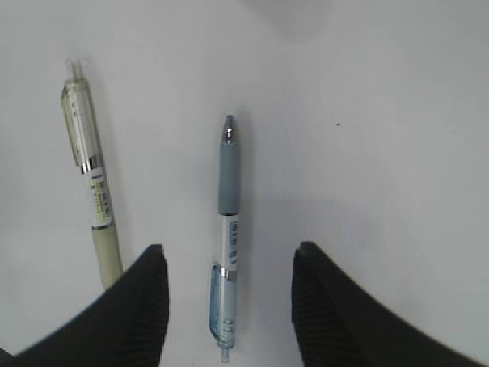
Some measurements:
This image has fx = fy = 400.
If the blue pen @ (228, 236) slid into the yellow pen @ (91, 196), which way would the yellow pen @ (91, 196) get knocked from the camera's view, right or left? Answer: left
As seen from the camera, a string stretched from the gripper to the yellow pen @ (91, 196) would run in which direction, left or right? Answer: left
